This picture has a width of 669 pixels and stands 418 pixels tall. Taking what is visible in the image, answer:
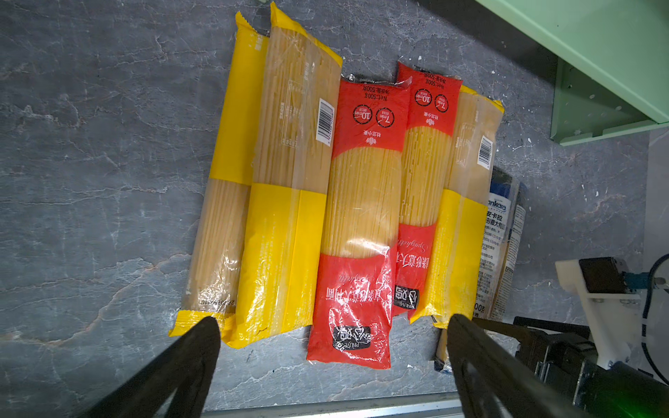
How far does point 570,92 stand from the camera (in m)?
0.382

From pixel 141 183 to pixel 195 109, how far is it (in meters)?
0.080

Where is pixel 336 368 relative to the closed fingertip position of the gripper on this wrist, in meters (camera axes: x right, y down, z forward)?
(0.003, 0.125, 0.168)

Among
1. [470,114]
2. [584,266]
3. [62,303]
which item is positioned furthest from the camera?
[470,114]

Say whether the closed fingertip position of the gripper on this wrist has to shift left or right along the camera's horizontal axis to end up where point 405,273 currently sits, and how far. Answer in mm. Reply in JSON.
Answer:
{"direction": "right", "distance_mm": 77}

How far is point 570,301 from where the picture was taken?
405 mm

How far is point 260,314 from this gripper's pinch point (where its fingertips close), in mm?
120

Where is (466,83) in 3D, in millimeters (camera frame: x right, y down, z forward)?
(194, -160, 340)

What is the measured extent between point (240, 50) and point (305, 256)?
0.192 m

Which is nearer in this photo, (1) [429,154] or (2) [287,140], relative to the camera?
(2) [287,140]

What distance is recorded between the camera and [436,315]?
27.0 centimetres

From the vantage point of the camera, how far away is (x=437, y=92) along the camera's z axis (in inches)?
11.12

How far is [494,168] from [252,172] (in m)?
0.339

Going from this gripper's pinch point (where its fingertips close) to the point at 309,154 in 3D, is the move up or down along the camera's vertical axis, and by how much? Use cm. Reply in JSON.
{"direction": "up", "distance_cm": 9.1}

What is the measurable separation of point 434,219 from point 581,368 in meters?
0.162

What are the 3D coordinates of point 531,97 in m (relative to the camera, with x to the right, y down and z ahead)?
(0.329, -0.161, 0.387)

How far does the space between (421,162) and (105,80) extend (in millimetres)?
315

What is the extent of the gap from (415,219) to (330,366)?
180 mm

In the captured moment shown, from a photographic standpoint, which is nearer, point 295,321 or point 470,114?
point 295,321

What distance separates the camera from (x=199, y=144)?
22.7cm

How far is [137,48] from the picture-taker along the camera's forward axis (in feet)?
0.702

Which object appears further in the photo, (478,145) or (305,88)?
(478,145)

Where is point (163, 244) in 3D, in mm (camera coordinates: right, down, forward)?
(-157, 37, 216)

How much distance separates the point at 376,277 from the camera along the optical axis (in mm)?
242

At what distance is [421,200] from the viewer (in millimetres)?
265

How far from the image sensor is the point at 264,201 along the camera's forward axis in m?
0.195

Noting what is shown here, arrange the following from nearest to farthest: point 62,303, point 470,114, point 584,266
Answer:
point 62,303, point 584,266, point 470,114
